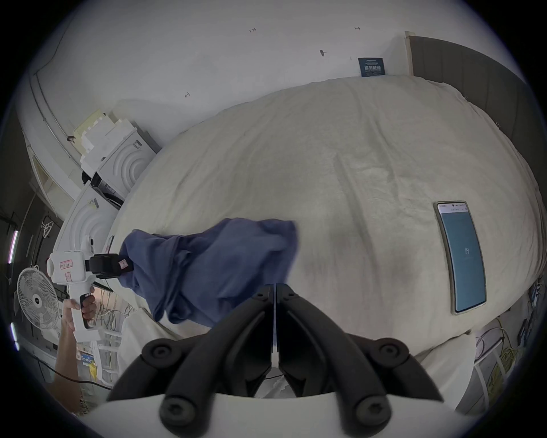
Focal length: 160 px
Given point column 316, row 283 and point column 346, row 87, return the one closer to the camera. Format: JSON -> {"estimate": "point column 316, row 283"}
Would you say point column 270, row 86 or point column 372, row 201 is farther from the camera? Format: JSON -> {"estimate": "point column 270, row 86"}
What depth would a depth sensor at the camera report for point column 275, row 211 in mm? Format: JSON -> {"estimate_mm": 269}
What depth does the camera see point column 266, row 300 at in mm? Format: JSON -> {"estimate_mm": 84}
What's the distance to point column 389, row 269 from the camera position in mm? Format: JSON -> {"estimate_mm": 161}
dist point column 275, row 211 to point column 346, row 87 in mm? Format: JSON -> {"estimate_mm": 674}
